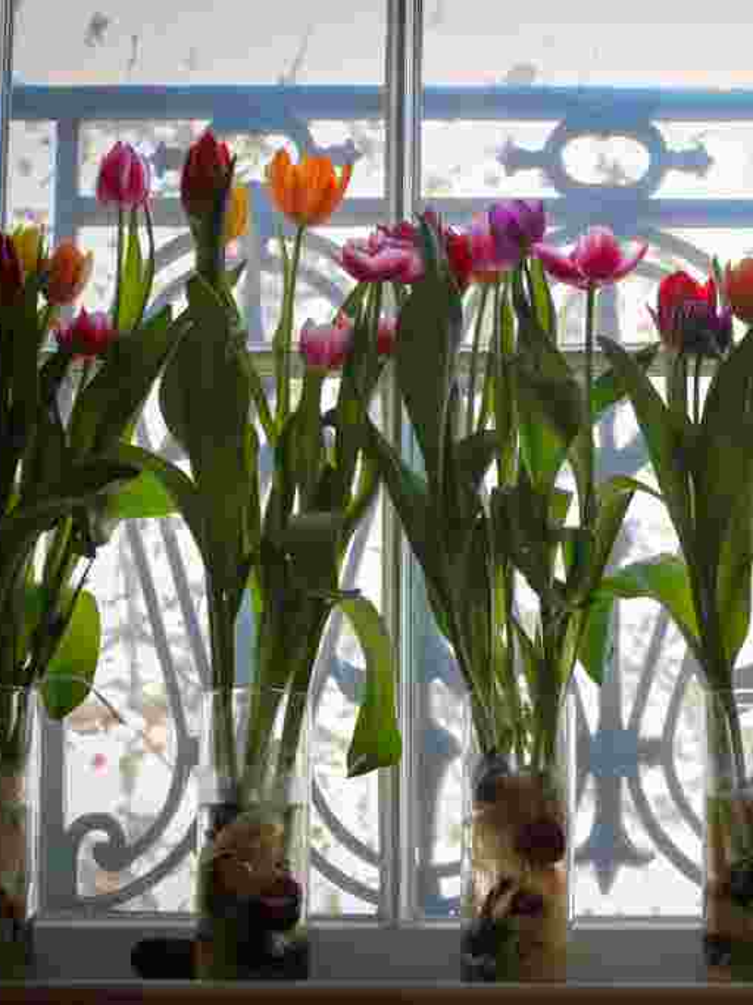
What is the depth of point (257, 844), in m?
1.409
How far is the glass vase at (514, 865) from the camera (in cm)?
140.5
